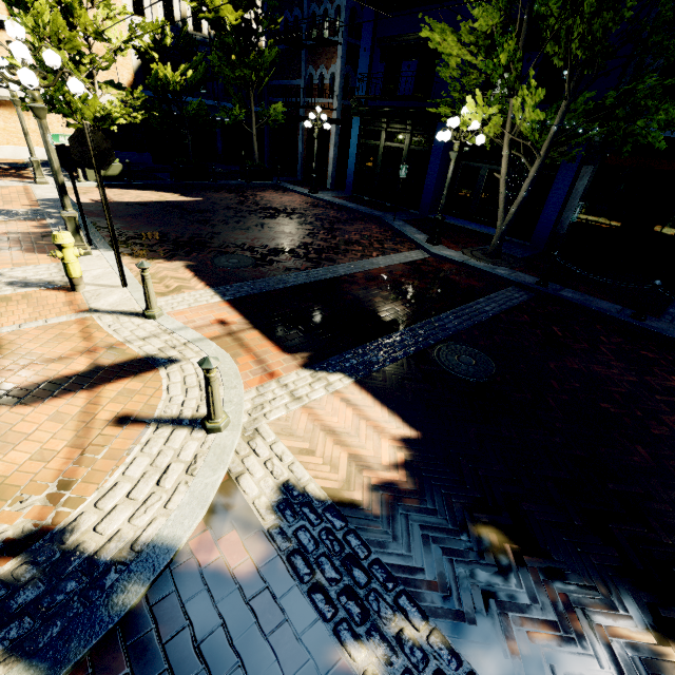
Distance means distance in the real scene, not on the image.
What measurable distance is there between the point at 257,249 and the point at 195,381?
222 inches

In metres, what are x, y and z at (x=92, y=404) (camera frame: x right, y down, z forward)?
(-2.73, 0.75, 3.76)

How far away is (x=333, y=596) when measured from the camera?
2.44 metres

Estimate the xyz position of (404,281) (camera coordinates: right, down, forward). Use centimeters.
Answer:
(161, -136, 811)

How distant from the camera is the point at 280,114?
703 inches

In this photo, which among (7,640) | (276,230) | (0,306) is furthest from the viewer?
(276,230)

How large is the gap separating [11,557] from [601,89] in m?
15.0

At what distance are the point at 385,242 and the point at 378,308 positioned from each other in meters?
5.14

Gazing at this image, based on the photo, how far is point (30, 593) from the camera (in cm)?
226

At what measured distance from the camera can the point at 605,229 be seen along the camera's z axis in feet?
34.9

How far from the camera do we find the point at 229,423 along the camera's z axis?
12.0ft

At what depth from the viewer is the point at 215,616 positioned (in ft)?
7.47

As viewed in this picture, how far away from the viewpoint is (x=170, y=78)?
44.5 ft

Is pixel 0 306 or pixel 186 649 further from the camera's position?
pixel 0 306

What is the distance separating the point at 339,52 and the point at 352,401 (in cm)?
1908

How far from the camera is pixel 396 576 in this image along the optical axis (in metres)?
2.60

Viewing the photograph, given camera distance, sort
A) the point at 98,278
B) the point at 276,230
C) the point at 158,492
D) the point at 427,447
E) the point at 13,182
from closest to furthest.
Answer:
the point at 158,492, the point at 427,447, the point at 98,278, the point at 276,230, the point at 13,182

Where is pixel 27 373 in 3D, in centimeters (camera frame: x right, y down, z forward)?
(-360, 42, 392)

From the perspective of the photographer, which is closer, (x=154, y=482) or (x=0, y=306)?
(x=154, y=482)

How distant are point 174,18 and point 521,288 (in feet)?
82.5

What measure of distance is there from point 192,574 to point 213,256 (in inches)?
280

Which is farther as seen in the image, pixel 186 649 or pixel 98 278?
pixel 98 278

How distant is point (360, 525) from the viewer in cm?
291
